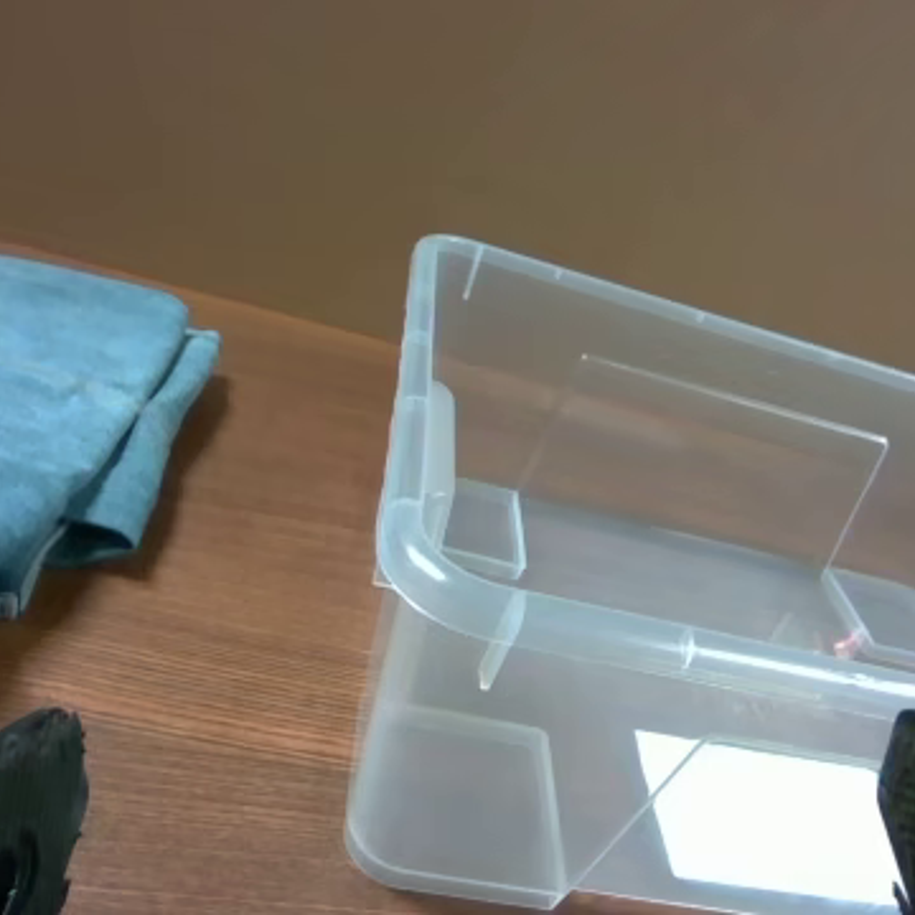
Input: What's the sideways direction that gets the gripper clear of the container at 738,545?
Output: Left.
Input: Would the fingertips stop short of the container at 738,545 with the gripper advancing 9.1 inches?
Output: Yes.
